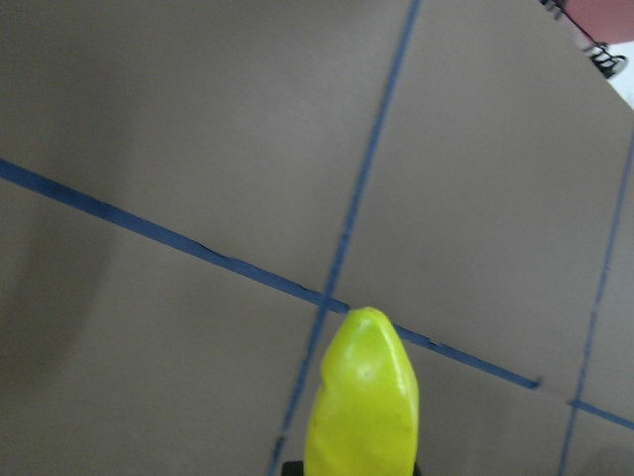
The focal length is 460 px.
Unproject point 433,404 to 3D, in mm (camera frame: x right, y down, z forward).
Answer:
(112, 158, 444)

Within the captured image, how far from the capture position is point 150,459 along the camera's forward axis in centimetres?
30.9

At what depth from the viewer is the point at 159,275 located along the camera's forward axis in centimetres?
30.9

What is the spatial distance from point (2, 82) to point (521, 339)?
0.518 m

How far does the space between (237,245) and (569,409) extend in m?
0.478

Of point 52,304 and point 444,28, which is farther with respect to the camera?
point 444,28

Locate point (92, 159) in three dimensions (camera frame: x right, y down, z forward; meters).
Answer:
(-0.139, -0.050, 0.285)

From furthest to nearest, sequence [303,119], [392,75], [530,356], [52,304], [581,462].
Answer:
1. [581,462]
2. [530,356]
3. [392,75]
4. [303,119]
5. [52,304]

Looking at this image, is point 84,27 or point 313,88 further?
point 313,88

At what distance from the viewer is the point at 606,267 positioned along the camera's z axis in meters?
0.602

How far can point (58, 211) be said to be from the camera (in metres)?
0.277

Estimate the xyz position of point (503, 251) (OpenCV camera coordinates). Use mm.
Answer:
(199, 11, 492)

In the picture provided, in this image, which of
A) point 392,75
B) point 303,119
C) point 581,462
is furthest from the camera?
point 581,462

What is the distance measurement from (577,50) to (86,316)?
0.595 meters

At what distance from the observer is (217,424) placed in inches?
13.09

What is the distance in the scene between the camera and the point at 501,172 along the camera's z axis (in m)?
0.485

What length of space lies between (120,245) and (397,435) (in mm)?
225

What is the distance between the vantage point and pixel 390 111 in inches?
15.99

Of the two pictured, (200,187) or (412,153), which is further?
(412,153)

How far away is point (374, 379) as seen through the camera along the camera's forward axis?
142 millimetres

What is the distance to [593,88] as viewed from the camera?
1.881ft

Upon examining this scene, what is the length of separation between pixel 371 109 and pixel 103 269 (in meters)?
0.247

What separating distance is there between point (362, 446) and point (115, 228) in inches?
8.75
